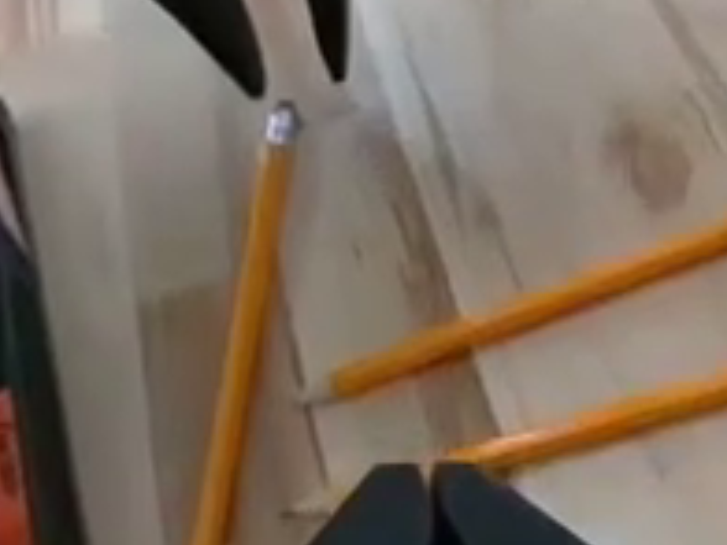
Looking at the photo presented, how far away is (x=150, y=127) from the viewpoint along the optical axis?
40.0 cm

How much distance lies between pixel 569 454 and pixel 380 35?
6.81 inches

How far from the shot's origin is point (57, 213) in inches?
15.09

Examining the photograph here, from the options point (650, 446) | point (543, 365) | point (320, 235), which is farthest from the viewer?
point (320, 235)

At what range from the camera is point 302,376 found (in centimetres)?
32.2

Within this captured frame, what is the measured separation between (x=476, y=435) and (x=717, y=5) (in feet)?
0.550

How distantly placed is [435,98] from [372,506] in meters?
0.296

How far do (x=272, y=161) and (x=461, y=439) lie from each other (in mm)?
119

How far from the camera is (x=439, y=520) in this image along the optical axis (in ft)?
0.299

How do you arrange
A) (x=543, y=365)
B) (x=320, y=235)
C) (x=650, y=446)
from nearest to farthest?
(x=650, y=446), (x=543, y=365), (x=320, y=235)

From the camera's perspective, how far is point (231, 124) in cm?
39.1

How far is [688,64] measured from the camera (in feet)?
1.195

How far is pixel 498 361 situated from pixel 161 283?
0.346 feet

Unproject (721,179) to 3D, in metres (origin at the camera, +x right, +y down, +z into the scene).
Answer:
(0.098, -0.025, 0.335)

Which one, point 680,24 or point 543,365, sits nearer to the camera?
point 543,365

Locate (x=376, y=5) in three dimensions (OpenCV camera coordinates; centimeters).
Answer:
(0.4, -9.1, 41.5)

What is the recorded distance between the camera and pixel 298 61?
0.404 m

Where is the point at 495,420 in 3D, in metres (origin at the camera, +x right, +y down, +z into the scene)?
(0.033, 0.037, 0.301)

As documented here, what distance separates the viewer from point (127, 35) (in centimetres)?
43.3

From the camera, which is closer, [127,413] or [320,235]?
[127,413]

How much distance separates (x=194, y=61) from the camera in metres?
0.416

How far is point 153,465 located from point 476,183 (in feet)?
0.403
